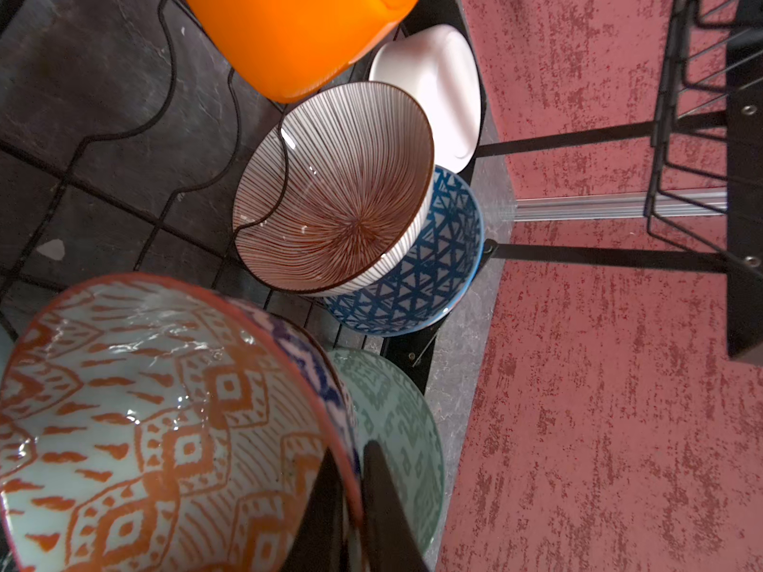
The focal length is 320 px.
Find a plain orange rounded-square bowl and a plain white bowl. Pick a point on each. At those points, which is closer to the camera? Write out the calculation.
Plain orange rounded-square bowl: pixel (288, 44), depth ≈ 14.7 cm
Plain white bowl: pixel (428, 64), depth ≈ 22.0 cm
Compare the depths: 14.7 < 22.0
Closer to the camera: plain orange rounded-square bowl
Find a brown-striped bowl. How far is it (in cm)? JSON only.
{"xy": [339, 233], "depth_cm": 20.3}
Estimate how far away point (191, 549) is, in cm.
12.0
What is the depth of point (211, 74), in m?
0.181
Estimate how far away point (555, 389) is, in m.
0.573
